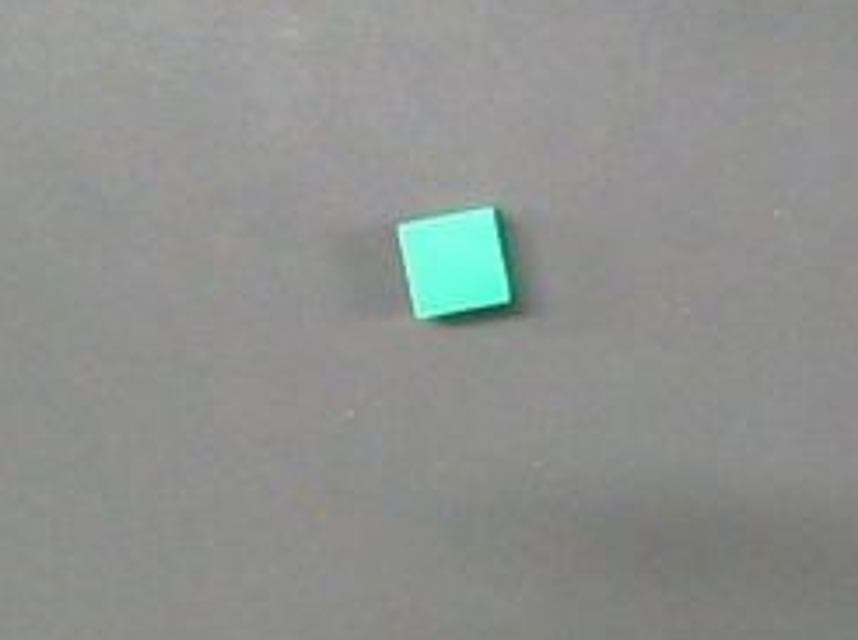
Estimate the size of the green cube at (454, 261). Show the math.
Actual size ≈ 3.8 cm
Edges: (445, 213), (465, 313)
Size in the image = √((465 - 445)² + (313 - 213)²) = 102 px
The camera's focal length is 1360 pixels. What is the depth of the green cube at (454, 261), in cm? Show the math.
Distance from the camera = focal length · actual size / size in the image = 1360 · 3.8 / 102 = 50.7 cm
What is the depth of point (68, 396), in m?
0.538
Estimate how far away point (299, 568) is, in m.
0.553
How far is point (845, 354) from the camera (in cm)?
53.9
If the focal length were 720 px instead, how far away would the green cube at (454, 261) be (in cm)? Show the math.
Distance from the camera = focal length · actual size / size in the image = 720 · 3.8 / 102 = 26.8 cm
